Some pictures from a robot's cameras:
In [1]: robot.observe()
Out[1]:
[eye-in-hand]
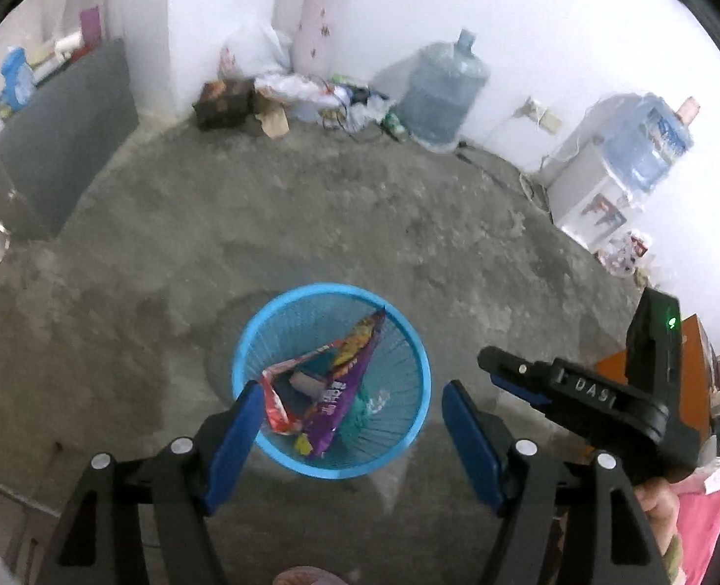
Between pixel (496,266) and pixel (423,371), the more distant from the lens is pixel (496,266).
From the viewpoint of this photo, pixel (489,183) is 101.4 centimetres away.
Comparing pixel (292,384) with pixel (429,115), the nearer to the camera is pixel (292,384).
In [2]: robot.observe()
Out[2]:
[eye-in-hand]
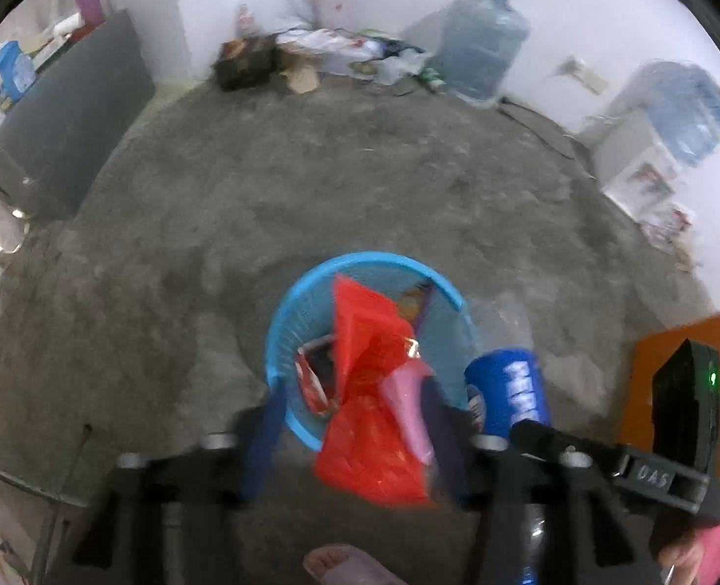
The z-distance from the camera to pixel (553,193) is 49.1 centimetres.
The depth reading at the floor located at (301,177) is 42.1 centimetres.
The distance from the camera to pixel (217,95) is 50.1 centimetres.
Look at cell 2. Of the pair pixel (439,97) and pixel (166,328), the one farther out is pixel (439,97).
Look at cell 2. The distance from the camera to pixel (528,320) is 37.7 centimetres.
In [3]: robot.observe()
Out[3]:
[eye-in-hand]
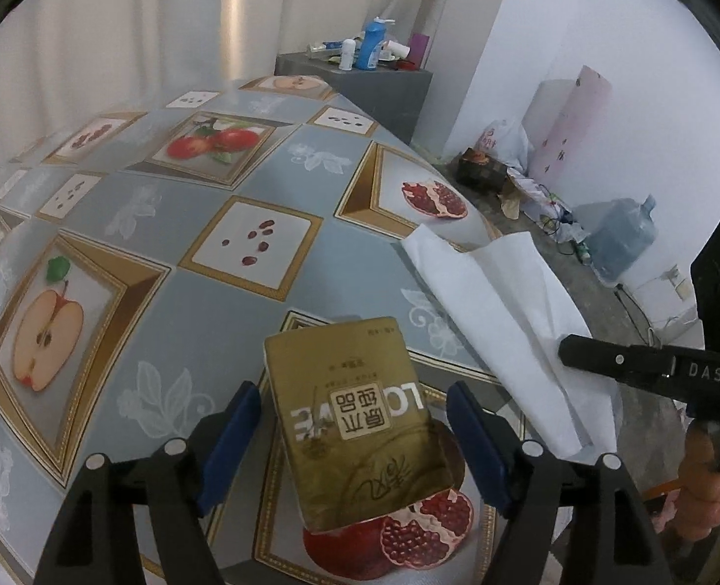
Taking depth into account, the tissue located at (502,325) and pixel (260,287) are 14.0 centimetres apart.
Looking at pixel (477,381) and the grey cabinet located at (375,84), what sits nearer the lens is pixel (477,381).
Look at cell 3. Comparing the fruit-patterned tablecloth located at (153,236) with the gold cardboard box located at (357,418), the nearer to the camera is the gold cardboard box.
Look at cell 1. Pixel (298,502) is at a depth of 43.9 centimetres.
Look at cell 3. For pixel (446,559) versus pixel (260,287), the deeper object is pixel (260,287).
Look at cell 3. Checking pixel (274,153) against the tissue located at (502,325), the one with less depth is the tissue located at (502,325).
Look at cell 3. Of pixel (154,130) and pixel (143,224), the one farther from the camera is pixel (154,130).
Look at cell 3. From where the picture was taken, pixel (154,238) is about 15.5 centimetres away.
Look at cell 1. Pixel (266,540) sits 38.7 centimetres from the camera.
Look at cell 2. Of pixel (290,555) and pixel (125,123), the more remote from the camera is pixel (125,123).
